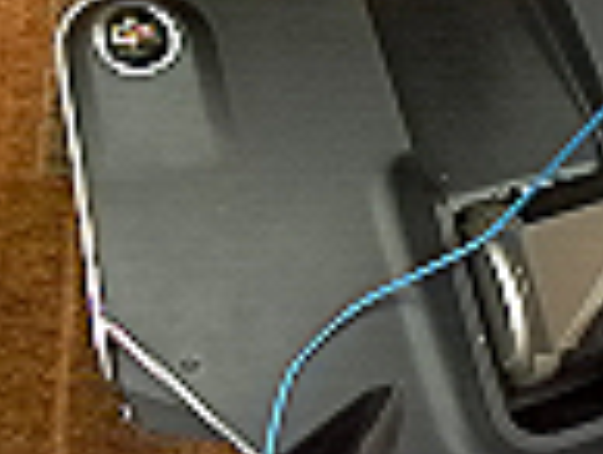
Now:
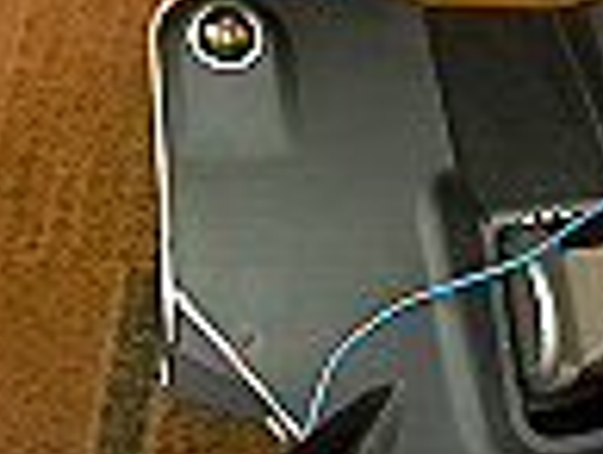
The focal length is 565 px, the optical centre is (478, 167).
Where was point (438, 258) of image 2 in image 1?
[397, 250]
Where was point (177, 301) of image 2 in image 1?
[109, 332]
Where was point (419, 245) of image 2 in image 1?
[376, 239]
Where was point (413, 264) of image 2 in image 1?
[370, 260]
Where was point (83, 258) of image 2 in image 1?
[62, 291]
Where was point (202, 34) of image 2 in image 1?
[109, 39]
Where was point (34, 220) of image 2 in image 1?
[7, 259]
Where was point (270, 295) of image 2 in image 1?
[213, 313]
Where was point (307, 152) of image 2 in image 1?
[241, 153]
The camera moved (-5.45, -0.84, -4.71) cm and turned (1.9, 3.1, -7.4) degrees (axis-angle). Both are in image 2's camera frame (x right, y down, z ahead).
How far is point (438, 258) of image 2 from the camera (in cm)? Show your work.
In image 1: (397, 250)
Lens distortion: small
Corrected for the turn = (397, 250) rotated by (-1.9, -3.1, 7.4) degrees = (354, 257)
Shift in x = 354 − 438 = -84 px
Pixels from centre = 354 − 478 = -124 px
Depth = (focal length × move right − pixels from centre × move ahead) / shift = (565 × (-5.45) − (-124) × (-4.71)) / (-84) = (-3079.25 − 584.04) / (-84) = -3663.29 / (-84) = 43.6 cm
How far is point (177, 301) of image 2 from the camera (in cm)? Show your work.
In image 1: (109, 332)
Lens distortion: small
Corrected for the turn = (109, 332) rotated by (-1.9, -3.1, 7.4) degrees = (39, 306)
Shift in x = 39 − 177 = -138 px
Pixels from centre = 39 − 478 = -439 px
Depth = (focal length × move right − pixels from centre × move ahead) / shift = (565 × (-5.45) − (-439) × (-4.71)) / (-138) = (-3079.25 − 2067.69) / (-138) = -5146.94 / (-138) = 37.3 cm
